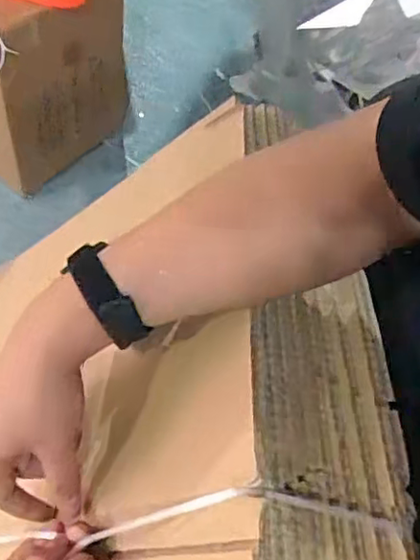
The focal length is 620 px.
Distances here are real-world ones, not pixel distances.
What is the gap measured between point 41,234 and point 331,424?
67.7cm

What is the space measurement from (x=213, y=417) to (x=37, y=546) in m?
0.158

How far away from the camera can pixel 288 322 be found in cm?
44.7

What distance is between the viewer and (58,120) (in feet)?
2.980

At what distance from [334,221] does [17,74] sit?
0.591 metres

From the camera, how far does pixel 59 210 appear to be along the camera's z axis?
98.4 centimetres

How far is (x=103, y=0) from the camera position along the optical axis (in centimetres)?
79.0

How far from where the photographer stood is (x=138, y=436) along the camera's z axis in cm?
44.2

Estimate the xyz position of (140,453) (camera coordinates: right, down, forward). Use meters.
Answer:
(-0.049, 0.119, 0.435)

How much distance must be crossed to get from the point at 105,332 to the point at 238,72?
932 mm

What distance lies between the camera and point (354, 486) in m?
0.398

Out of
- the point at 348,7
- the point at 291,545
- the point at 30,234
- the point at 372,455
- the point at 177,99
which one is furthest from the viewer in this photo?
the point at 177,99

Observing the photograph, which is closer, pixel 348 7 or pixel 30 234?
pixel 348 7

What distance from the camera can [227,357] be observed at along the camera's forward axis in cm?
40.9

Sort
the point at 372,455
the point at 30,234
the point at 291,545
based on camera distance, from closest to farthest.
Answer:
the point at 291,545, the point at 372,455, the point at 30,234

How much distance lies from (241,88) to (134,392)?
32.87 inches

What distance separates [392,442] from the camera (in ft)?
1.374

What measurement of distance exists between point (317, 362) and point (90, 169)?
652 mm

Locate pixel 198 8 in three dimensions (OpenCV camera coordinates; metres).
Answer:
(-0.024, -0.609, 1.335)

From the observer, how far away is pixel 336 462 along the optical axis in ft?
1.323

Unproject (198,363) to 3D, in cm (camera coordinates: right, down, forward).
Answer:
(-0.8, 5.7, 42.6)

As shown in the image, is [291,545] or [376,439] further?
[376,439]

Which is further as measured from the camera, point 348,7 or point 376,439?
point 348,7
